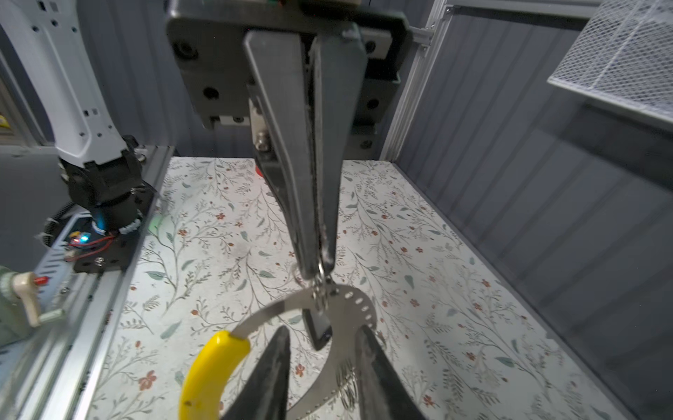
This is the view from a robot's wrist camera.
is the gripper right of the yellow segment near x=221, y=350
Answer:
Yes
